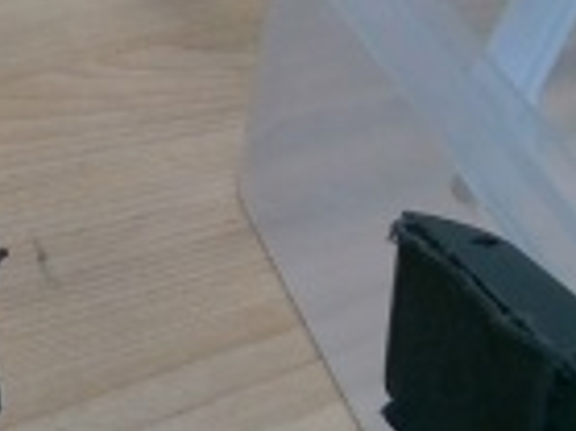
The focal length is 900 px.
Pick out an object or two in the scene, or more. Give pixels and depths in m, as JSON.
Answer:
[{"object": "box wall", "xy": [466, 126], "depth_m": 0.141}]

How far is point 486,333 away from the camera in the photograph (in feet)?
0.29

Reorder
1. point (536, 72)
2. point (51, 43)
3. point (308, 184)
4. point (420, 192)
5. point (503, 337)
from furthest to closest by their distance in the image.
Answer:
point (51, 43) → point (308, 184) → point (420, 192) → point (536, 72) → point (503, 337)

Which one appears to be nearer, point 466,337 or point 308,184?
point 466,337

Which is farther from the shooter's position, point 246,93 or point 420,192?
point 246,93

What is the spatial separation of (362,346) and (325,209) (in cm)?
3.5

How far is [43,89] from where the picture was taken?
261mm

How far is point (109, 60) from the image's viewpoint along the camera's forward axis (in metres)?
0.27

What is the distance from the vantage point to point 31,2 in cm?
28.4

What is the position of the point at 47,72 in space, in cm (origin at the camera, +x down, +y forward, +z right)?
(-4.4, 26.6, -7.3)

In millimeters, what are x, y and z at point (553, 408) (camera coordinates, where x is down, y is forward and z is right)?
(16, 80, 21)

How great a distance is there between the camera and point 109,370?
0.690ft

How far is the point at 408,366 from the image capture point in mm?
107

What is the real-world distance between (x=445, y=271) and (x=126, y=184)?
0.16 metres

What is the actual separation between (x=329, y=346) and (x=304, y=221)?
3.1 cm

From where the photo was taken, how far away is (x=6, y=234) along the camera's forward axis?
0.23m

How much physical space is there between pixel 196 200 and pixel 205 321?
38mm

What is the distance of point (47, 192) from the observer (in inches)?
9.42
